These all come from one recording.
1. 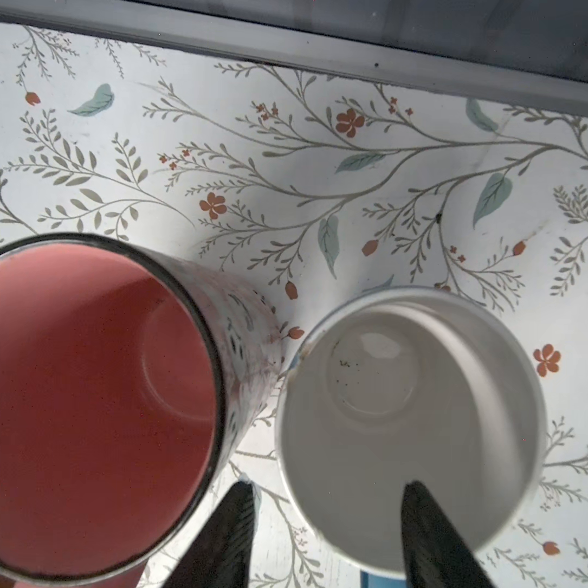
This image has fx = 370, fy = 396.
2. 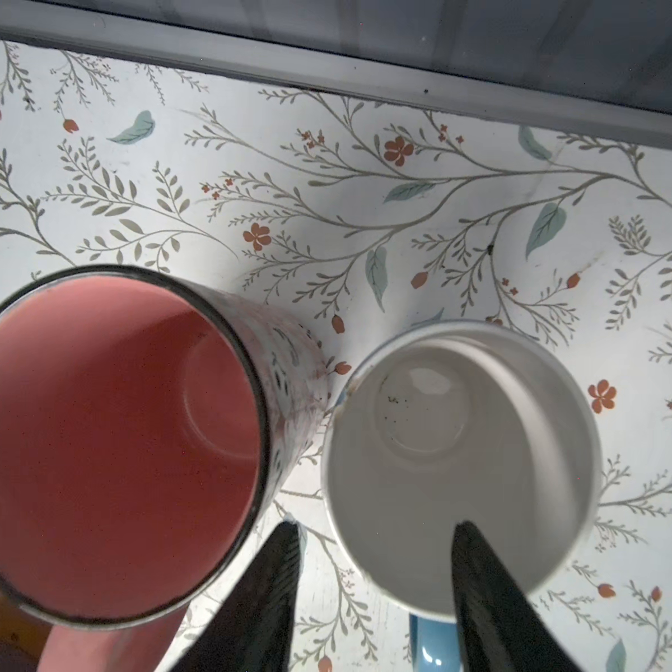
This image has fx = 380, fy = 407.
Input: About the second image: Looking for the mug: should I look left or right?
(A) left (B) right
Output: (B) right
